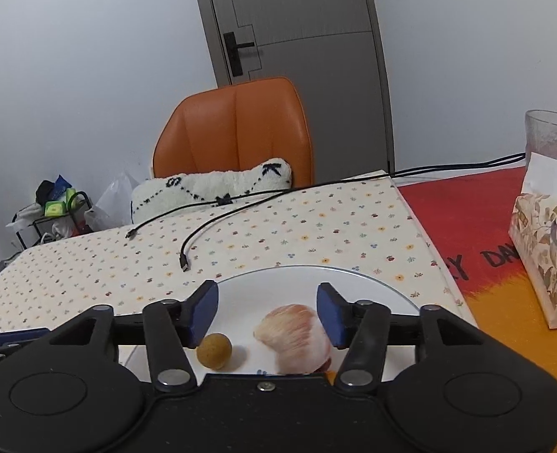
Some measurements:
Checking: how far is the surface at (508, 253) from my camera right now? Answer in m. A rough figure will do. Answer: Around 0.26m.
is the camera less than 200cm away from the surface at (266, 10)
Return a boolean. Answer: true
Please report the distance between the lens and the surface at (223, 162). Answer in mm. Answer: Around 850mm.
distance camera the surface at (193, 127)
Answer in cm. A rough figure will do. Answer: Estimated at 83cm.
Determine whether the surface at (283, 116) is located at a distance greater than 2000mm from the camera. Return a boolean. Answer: false
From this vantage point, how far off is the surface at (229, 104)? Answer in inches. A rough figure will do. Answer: It's 32in away.
